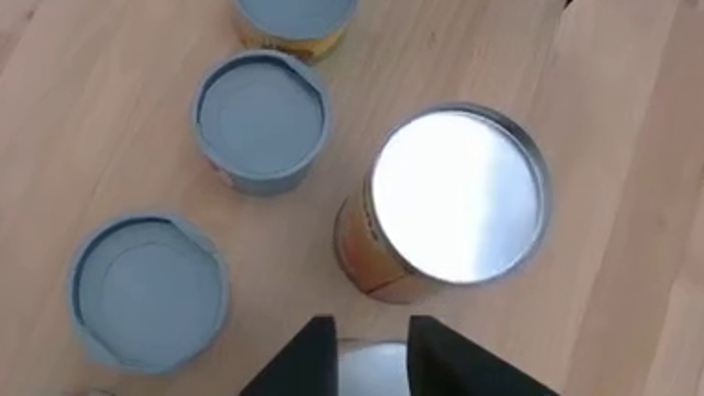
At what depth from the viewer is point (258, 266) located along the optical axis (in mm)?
296

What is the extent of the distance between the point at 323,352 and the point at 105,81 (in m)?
0.316

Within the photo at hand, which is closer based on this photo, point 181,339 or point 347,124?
point 181,339

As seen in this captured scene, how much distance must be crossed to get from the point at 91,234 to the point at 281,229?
98 millimetres

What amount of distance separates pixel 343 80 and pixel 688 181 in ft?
0.775

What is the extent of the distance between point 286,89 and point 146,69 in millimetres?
117

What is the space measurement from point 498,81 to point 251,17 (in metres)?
0.139

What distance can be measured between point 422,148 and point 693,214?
0.256m

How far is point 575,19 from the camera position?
40.9 centimetres

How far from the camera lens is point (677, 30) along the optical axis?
0.418 metres

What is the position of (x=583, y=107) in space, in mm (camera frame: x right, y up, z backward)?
(148, 57, -394)

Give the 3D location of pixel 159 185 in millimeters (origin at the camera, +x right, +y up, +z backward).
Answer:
(-98, 6, -299)

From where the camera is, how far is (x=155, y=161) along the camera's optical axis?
30.2 centimetres

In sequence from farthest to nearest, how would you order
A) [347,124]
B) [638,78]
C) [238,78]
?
1. [638,78]
2. [347,124]
3. [238,78]

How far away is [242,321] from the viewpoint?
0.288 m

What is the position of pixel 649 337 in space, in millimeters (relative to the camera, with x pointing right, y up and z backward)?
(181, -86, -363)

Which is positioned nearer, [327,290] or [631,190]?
[327,290]

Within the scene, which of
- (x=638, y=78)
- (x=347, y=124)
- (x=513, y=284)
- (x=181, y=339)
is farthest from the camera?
(x=638, y=78)

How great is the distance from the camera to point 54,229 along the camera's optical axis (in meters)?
0.327

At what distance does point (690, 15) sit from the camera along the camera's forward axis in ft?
1.388

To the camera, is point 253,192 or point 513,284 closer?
point 253,192

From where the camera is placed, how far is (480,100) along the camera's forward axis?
1.097 ft

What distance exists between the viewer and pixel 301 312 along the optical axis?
294mm
